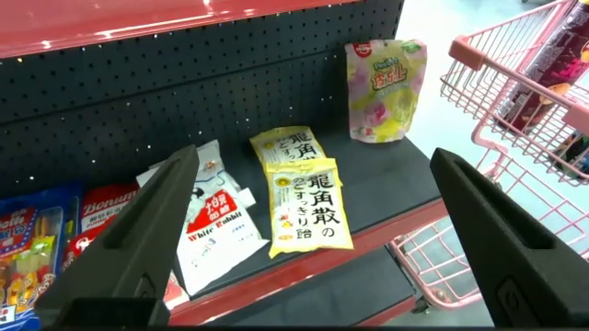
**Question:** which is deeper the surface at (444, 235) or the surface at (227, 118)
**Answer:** The surface at (444, 235)

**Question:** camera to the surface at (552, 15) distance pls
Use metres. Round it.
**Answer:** About 0.66 m

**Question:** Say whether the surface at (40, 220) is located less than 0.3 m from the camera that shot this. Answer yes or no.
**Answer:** No

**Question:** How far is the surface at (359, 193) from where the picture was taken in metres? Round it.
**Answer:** About 0.57 m

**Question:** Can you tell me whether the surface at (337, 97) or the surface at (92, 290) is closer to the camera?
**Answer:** The surface at (92, 290)

